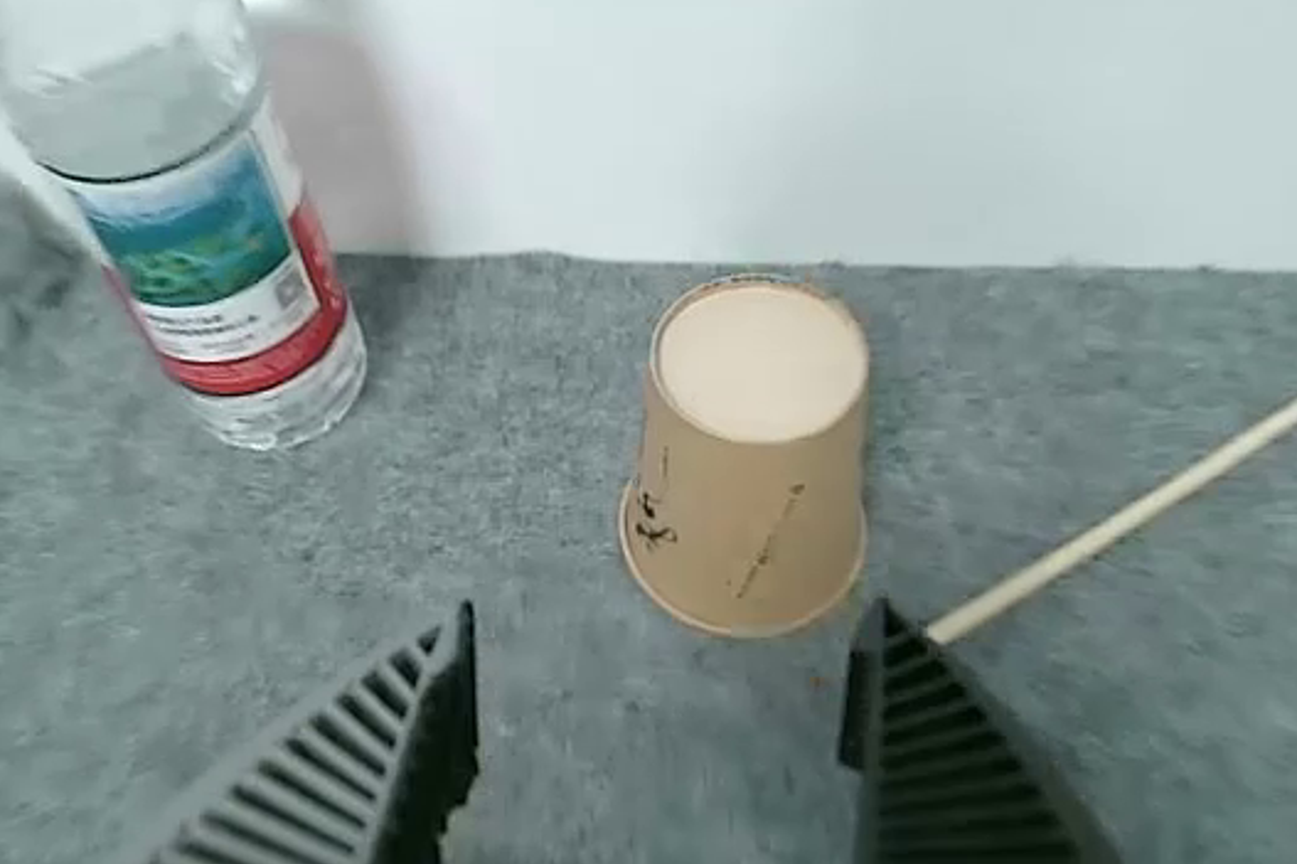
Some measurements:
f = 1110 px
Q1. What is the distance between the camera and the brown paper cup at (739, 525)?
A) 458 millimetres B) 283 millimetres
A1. B) 283 millimetres

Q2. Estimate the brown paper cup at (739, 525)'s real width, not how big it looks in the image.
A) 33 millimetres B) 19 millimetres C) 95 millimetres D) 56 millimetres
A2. D) 56 millimetres

